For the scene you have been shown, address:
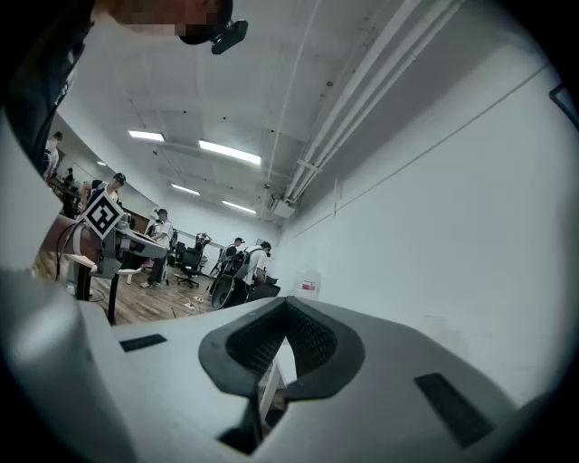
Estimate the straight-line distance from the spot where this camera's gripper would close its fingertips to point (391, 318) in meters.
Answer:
0.96

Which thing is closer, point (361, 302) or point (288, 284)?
point (361, 302)

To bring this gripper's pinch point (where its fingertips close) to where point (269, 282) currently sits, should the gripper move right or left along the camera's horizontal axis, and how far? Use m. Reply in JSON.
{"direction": "left", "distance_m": 0.369}

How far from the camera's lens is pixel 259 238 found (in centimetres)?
579.1

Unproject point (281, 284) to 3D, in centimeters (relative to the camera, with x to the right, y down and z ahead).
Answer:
(-15.1, 140.5, 336.6)

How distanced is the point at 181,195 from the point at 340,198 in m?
6.41

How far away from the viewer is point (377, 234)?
0.99 meters

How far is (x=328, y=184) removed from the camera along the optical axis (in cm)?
237.8

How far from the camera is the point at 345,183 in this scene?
1.81 metres

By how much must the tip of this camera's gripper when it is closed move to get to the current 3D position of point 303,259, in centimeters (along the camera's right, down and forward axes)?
(30.1, 50.8, 238.2)

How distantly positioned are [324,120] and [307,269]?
1755 millimetres

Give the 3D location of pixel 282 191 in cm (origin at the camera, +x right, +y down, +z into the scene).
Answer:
(-13.9, -107.6, 371.4)

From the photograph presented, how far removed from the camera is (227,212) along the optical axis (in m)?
5.56

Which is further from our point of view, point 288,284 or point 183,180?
point 183,180

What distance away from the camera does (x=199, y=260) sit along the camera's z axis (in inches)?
158.81

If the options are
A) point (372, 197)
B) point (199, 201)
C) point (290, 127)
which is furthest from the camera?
point (199, 201)

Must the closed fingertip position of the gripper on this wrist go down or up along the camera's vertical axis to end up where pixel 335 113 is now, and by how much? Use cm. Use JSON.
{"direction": "up", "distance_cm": 123.2}

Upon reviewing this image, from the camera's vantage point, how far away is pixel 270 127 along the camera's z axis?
7.577 ft

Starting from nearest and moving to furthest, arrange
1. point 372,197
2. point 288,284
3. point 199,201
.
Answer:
point 372,197 → point 288,284 → point 199,201

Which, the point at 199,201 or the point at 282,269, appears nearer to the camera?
the point at 282,269

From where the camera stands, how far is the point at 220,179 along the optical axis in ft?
14.07

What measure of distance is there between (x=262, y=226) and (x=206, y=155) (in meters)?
3.54

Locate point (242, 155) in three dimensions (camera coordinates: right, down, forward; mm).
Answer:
(-805, -1305, 2173)

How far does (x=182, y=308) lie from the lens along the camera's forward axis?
1903 millimetres

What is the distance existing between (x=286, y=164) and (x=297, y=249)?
2.07 metres

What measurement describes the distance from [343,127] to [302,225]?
2292 millimetres

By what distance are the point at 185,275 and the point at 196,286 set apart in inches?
25.49
